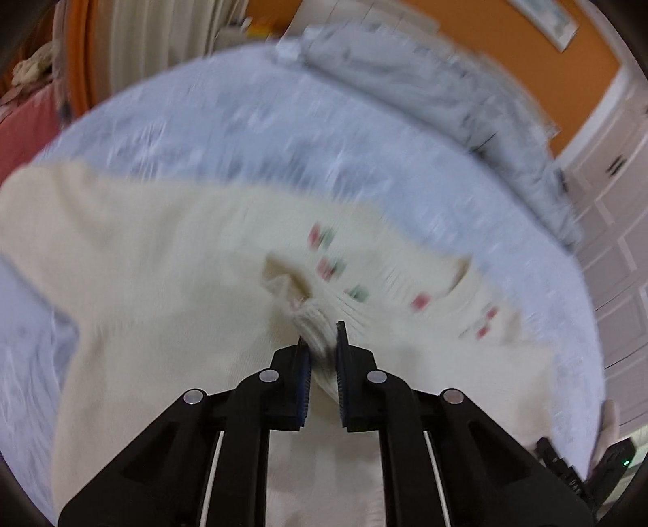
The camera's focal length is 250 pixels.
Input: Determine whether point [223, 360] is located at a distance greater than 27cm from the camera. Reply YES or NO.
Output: NO
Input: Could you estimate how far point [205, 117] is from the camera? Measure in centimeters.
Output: 30.3cm
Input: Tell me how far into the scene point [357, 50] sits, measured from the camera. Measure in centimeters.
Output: 60.5cm
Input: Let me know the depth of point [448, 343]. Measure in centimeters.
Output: 23.0cm
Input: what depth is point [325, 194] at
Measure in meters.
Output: 0.288m
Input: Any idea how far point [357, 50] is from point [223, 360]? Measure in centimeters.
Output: 92.5cm
